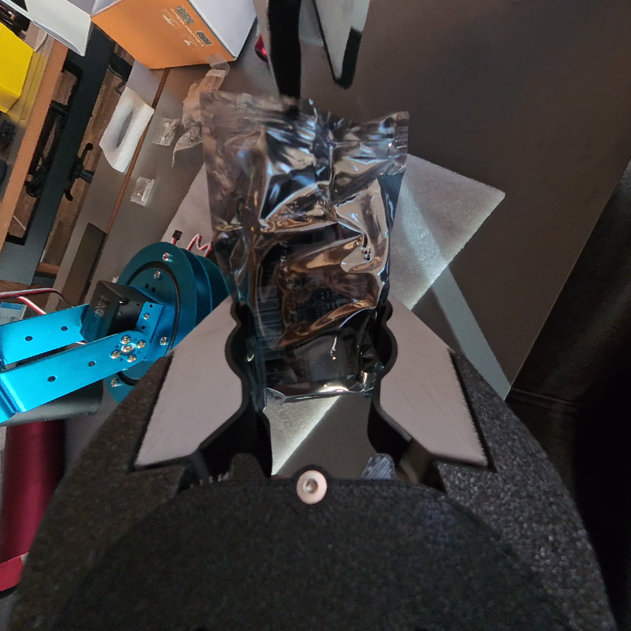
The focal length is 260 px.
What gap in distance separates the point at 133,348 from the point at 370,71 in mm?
284

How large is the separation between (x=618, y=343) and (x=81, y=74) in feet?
5.013

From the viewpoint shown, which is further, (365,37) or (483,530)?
(365,37)

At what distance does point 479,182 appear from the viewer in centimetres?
16.5

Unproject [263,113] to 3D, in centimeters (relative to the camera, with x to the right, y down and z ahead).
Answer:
(-1.9, -7.5, 9.9)

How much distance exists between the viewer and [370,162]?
0.352 feet

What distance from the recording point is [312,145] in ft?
0.333

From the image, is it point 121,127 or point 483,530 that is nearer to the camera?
point 483,530

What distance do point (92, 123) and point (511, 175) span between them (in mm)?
3794

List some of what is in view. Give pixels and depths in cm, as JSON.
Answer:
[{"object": "white foam sheet", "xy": [440, 211], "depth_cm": 17.4}, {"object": "crinkled silver foil bag", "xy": [307, 259], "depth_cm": 10.6}]

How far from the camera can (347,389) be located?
5.00 inches

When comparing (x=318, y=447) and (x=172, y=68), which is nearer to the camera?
(x=318, y=447)

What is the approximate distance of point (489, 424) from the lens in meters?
0.068

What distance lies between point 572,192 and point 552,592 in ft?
0.592

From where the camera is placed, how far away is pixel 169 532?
0.149 ft

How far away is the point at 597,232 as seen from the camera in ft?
0.727

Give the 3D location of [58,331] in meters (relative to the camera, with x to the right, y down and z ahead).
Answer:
(-0.171, 0.011, 0.176)

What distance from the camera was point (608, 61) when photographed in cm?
14.4
